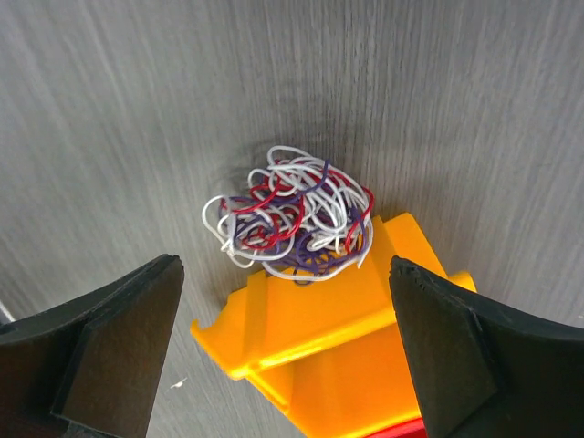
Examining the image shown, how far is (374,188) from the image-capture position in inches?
9.05

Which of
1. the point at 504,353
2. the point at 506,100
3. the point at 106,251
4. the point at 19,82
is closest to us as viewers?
the point at 504,353

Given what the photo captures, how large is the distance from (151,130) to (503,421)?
0.650 ft

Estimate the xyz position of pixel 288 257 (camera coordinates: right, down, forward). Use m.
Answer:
(-0.002, 0.020, 0.198)

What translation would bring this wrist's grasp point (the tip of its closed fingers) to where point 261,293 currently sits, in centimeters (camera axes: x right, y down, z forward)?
(-1.8, 3.1, 9.2)

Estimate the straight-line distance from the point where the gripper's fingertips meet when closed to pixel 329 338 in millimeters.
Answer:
64

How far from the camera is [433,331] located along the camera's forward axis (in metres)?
0.104

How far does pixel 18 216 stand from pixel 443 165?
0.886 feet

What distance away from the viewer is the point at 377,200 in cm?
23.5

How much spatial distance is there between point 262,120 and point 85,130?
9.8 cm

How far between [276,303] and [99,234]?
12.6cm

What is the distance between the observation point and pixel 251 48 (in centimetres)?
17.9

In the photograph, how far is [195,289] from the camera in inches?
10.60

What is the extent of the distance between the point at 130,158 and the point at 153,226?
49mm

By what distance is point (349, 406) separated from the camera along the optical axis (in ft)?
0.892

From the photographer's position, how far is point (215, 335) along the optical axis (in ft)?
0.775

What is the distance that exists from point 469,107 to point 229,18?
0.139 m

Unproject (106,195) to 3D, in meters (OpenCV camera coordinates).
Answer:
(-0.115, -0.016, 0.220)

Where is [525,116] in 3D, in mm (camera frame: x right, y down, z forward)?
(137, -62, 209)

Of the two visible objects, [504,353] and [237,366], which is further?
[237,366]

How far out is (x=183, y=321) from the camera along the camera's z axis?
0.944ft

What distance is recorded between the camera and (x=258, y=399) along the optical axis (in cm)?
35.9

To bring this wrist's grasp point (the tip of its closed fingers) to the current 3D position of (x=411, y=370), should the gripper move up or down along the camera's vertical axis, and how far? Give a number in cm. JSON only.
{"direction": "down", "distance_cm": 3.4}

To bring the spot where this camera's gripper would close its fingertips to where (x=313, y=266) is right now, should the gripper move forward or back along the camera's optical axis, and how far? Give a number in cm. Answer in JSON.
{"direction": "forward", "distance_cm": 5.0}

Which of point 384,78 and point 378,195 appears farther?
point 378,195

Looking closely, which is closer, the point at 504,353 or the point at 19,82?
the point at 504,353

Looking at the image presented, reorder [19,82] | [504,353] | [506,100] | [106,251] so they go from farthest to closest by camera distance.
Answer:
1. [106,251]
2. [506,100]
3. [19,82]
4. [504,353]
